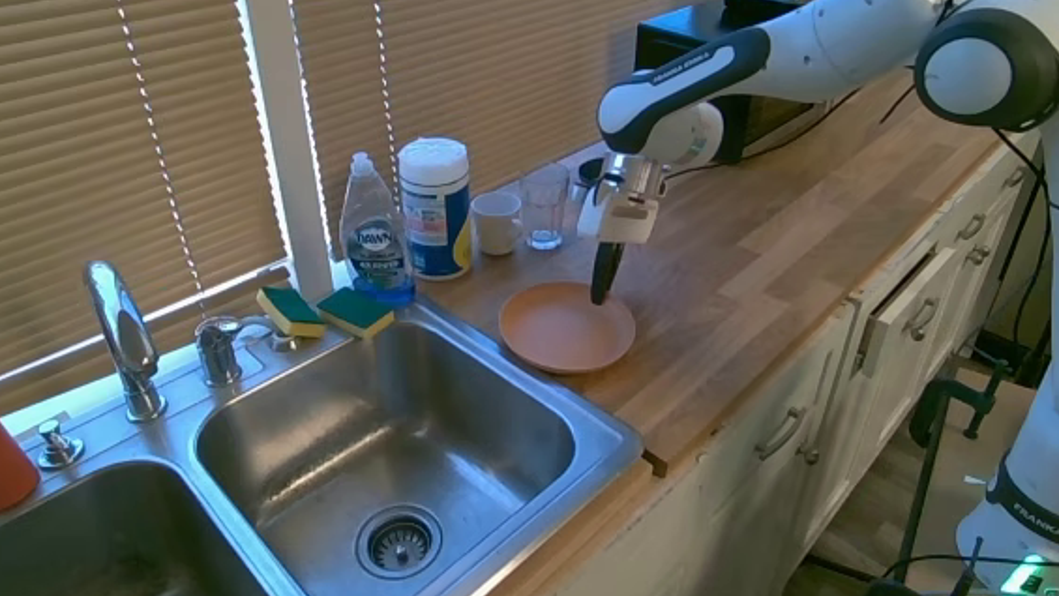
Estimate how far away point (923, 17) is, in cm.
72.8
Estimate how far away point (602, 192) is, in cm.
104.5
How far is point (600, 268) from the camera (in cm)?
112.5
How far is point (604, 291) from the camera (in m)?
1.129
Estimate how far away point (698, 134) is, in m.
0.989
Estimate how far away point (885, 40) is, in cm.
75.4
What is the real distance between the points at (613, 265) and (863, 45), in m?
0.479
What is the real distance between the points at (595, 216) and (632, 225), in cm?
11.6
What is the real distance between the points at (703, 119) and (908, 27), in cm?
29.0
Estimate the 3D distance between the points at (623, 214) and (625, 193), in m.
0.034
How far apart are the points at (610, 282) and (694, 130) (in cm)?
27.3
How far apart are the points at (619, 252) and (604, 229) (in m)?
0.095
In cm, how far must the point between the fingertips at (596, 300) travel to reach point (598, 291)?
1.9
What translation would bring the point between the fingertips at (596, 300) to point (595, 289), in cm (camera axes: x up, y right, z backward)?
1.8, -0.4, 0.8
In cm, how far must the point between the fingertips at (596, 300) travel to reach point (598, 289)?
2.2
